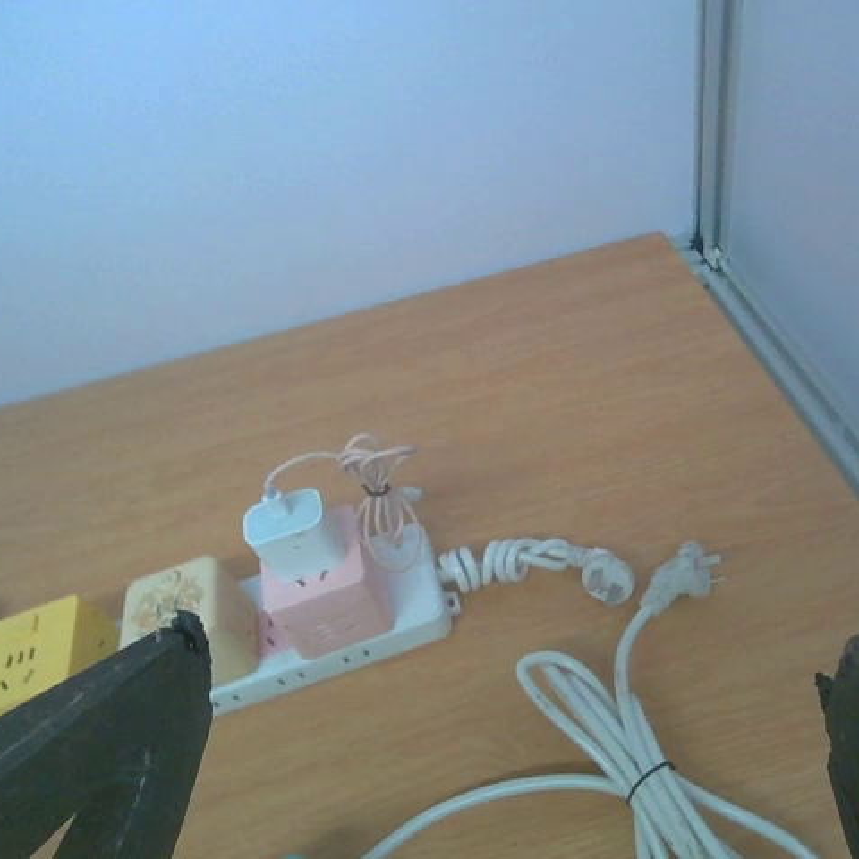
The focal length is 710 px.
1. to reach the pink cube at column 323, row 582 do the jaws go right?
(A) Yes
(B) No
(B) No
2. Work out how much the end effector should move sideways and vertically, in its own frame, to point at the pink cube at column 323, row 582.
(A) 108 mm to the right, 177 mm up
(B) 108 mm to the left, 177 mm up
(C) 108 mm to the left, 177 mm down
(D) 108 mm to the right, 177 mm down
(C) 108 mm to the left, 177 mm down
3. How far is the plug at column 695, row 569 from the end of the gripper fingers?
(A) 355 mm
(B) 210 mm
(A) 355 mm
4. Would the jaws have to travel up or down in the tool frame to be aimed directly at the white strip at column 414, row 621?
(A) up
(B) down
(B) down
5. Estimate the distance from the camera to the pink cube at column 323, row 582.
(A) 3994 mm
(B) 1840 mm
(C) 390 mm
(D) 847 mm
(C) 390 mm
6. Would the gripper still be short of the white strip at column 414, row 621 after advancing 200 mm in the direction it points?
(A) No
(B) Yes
(B) Yes
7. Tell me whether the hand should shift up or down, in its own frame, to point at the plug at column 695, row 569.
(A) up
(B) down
(B) down
